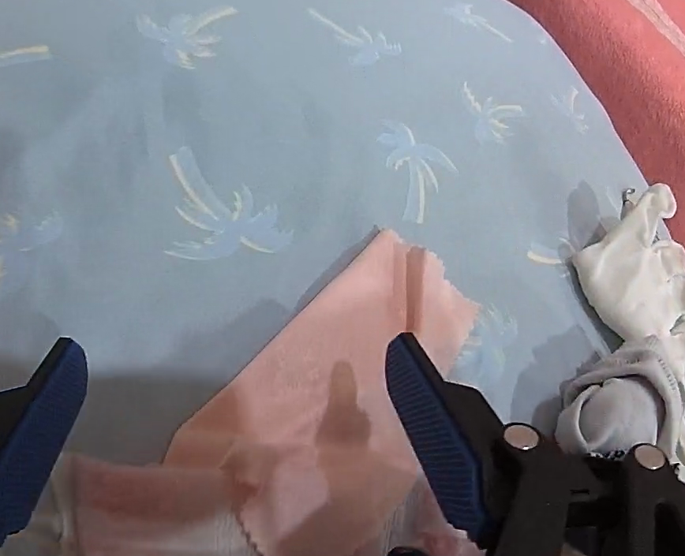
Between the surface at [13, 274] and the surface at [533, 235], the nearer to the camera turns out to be the surface at [13, 274].
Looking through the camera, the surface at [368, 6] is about 248 mm away.
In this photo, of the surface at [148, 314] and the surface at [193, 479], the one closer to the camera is the surface at [193, 479].
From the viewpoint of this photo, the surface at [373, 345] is 159 mm away.
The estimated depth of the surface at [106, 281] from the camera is 135 mm.
